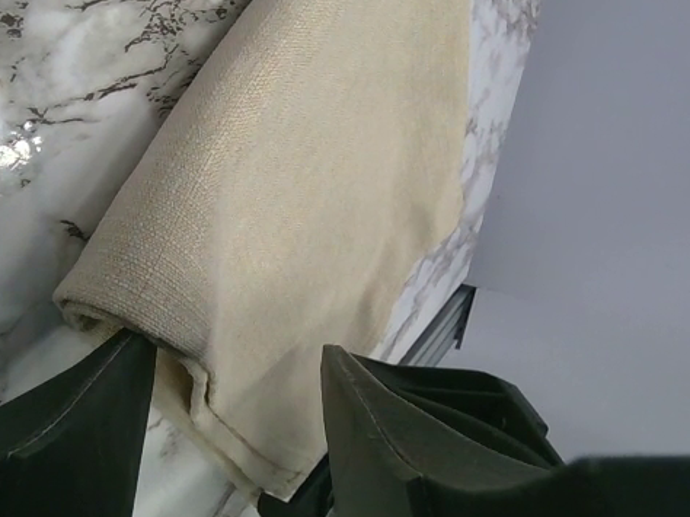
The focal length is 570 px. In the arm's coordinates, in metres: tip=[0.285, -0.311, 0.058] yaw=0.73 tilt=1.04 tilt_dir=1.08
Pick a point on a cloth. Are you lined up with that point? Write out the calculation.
Cloth: at (264, 236)
Where the gripper would land if lowered vertically: (190, 338)
Gap right in the picture ≈ 0.067 m
Gap up in the picture ≈ -0.003 m
Picture right, in the arm's axes = (cos(yaw), sin(yaw)) = (cos(0.73), sin(0.73)) = (0.745, 0.667)
Picture up, in the arm's axes = (-sin(yaw), cos(yaw)) = (-0.667, 0.745)
Move = gap right × picture right + gap up × picture up = 0.067 × (0.745, 0.667) + (-0.003) × (-0.667, 0.745) = (0.052, 0.042) m
Target = tip + move = (0.285, -0.311) + (0.052, 0.042) = (0.337, -0.269) m
Distance to move = √(0.052² + 0.042²) = 0.067 m
Lined up (within 0.02 m)? 0.067 ≥ 0.02, so no
